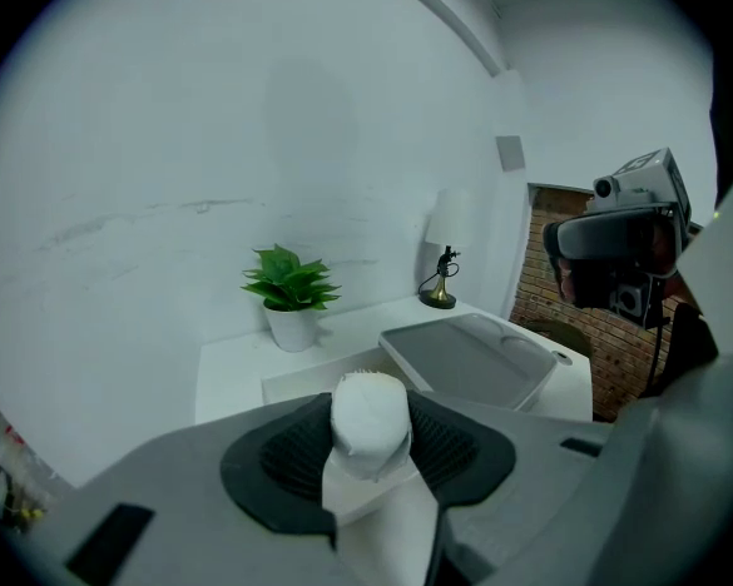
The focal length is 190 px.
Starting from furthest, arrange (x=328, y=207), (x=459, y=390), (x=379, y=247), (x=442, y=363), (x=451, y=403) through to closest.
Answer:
(x=379, y=247)
(x=328, y=207)
(x=442, y=363)
(x=459, y=390)
(x=451, y=403)

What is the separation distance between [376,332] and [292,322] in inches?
8.30

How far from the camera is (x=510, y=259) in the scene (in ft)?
3.409

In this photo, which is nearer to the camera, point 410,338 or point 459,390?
point 459,390

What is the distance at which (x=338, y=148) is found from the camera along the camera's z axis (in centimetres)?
38.9

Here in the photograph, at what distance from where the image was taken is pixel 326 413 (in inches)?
3.16

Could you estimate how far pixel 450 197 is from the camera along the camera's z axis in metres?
0.512

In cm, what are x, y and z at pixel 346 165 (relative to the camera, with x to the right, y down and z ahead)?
(-4.8, -31.1, 41.5)

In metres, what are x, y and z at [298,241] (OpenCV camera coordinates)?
(-0.151, -0.118, 0.406)

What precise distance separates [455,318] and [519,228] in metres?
1.081

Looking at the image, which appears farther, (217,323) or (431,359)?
(217,323)

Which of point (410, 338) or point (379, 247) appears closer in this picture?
point (410, 338)

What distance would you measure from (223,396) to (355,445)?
281mm

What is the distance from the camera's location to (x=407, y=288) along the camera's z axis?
68.7 centimetres

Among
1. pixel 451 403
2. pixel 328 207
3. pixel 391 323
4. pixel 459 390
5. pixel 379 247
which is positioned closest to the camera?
pixel 451 403

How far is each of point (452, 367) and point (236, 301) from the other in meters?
0.419

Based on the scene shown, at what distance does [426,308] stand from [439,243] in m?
0.214

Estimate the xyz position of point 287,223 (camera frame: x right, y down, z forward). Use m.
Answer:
(-0.169, -0.151, 0.380)

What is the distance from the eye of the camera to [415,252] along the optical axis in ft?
2.153

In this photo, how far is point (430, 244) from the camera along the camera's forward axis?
698mm

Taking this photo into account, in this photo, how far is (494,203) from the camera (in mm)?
973

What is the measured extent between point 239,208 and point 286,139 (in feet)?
0.571

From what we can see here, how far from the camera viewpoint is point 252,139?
280mm
